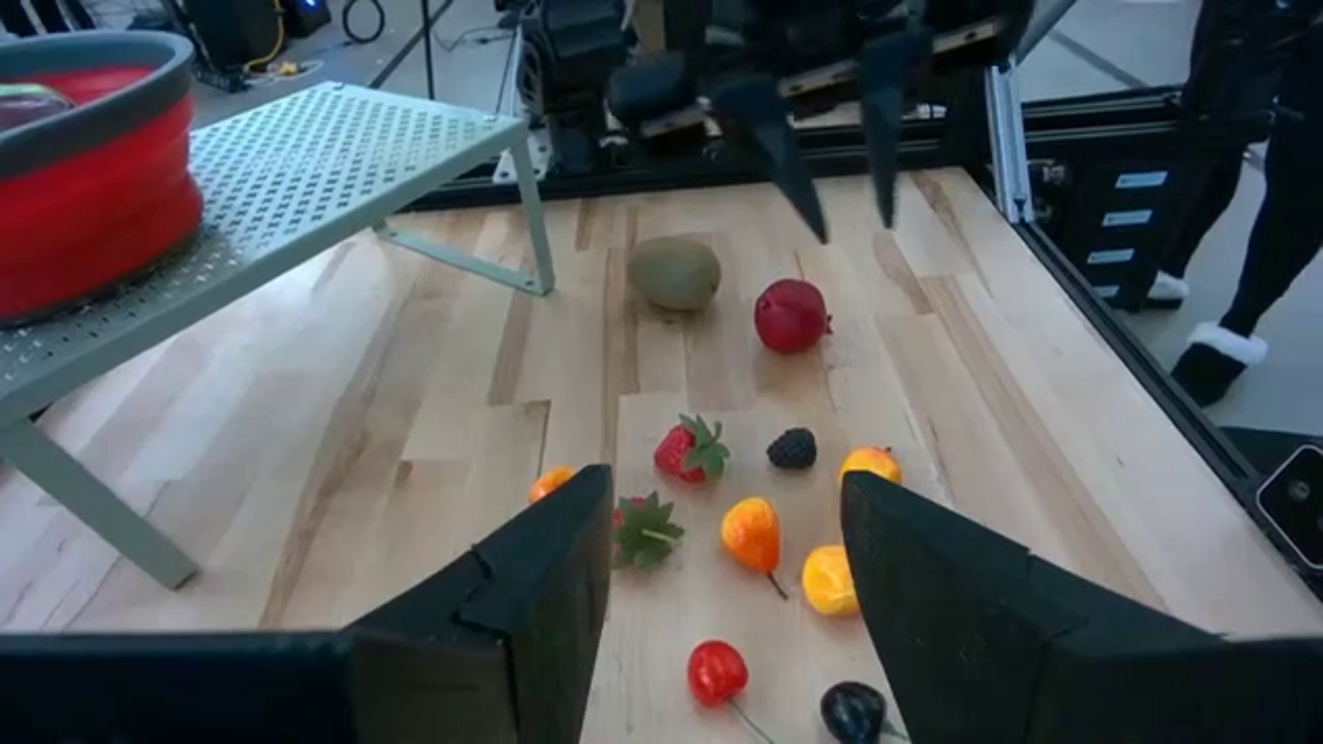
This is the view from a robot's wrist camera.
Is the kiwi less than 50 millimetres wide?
no
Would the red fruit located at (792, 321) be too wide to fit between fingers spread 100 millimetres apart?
no
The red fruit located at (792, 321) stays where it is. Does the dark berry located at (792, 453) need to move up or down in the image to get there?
up
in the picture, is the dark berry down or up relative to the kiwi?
down
